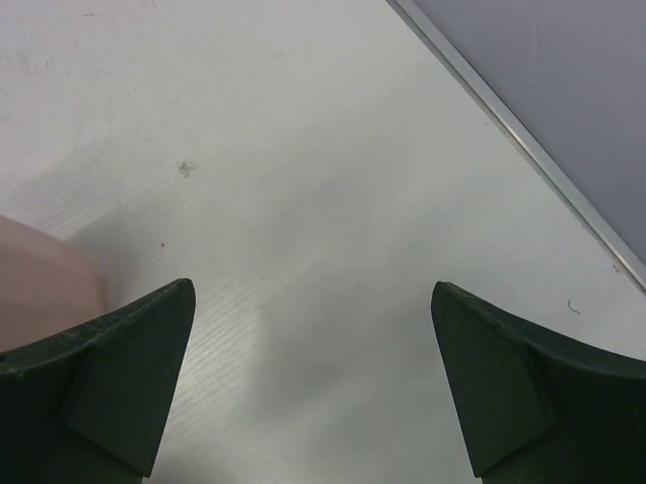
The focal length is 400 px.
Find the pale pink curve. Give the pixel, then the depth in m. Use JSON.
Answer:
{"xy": [40, 287], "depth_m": 0.176}

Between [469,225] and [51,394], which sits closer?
[51,394]

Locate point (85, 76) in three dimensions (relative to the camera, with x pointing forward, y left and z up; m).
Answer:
(0.265, 0.159, 0.111)

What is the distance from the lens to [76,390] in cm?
7.6

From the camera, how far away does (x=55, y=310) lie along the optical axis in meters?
0.181

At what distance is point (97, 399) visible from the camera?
0.084 metres

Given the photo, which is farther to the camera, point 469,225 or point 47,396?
point 469,225

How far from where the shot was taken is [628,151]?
9.63 inches

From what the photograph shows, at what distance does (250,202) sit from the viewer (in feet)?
0.802

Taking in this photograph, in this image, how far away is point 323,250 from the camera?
0.238 metres

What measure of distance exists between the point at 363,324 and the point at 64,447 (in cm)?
17.1

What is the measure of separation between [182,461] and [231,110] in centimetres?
21.0

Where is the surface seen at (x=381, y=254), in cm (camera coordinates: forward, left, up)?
(23.7, -3.6, -0.8)

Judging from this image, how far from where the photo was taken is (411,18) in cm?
27.9

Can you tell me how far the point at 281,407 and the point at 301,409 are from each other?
1.1 cm

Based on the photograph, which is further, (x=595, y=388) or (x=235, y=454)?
(x=235, y=454)

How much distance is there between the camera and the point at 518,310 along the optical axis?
23.0 cm

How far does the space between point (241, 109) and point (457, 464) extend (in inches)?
9.68
